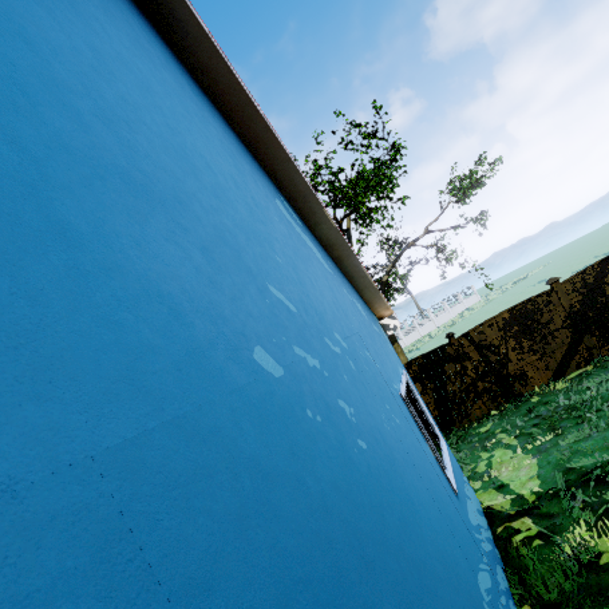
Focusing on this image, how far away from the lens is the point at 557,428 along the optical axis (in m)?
8.37

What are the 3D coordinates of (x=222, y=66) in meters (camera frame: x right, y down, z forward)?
(-0.67, -1.99, 3.87)

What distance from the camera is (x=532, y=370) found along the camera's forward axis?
11359 millimetres

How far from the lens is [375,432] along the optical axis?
9.53 ft

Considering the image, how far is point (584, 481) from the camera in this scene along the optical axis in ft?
20.8

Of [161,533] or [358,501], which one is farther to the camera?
[358,501]

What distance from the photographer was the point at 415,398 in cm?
671

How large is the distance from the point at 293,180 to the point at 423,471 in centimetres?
337

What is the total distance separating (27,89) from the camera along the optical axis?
4.42ft

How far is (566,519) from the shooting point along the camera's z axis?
18.8 ft

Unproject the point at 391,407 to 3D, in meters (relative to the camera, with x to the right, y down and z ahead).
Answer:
(0.86, 1.02, 4.04)

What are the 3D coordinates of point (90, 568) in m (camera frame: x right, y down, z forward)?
(-0.34, 0.43, 0.68)

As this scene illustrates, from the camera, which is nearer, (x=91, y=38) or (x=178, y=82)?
(x=91, y=38)

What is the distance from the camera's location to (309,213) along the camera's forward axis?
5.38 meters

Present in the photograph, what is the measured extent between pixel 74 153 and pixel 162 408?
2.77 feet

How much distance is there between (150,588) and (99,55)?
2149 millimetres

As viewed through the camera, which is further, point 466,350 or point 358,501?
point 466,350

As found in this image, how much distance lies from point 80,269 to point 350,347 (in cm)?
287

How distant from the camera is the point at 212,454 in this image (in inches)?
44.7

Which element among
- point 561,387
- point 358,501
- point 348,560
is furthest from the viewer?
point 561,387

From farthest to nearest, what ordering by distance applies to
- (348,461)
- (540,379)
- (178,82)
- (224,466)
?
(540,379) > (178,82) > (348,461) > (224,466)

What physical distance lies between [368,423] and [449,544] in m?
1.27

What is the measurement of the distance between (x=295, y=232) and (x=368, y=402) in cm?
194
